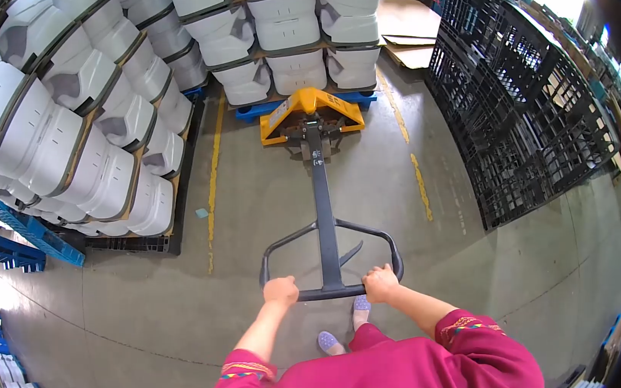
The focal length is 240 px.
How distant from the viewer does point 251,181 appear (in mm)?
1465

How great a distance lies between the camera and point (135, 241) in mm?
1316

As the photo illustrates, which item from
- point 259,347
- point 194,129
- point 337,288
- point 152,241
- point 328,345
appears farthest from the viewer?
point 194,129

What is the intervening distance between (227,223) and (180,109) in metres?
0.89

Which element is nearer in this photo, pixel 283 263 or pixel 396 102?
pixel 283 263

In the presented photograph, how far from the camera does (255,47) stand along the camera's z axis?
1167mm

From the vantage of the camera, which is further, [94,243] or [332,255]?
[94,243]

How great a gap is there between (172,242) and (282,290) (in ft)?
3.50

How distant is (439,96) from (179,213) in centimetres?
209.3

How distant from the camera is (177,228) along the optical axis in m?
1.32

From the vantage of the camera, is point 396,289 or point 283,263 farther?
point 283,263

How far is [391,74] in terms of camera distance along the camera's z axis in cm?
175.4

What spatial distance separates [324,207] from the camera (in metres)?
0.75

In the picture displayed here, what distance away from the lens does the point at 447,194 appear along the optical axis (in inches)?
52.87

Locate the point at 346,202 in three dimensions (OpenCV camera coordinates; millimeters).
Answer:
(215, 51, 1381)

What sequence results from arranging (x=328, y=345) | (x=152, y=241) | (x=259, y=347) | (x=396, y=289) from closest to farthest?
(x=259, y=347) → (x=396, y=289) → (x=328, y=345) → (x=152, y=241)

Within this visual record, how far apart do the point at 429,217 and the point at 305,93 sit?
100.1 centimetres

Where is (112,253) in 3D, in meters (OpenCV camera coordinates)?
(-1.465, 0.429, 1.244)

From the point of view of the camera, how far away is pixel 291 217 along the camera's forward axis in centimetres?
135.5

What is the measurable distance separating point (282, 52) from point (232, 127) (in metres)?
0.71

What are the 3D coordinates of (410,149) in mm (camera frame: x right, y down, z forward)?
(683, -303, 1487)

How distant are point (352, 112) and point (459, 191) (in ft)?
2.85

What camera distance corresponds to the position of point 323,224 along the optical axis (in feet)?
2.31
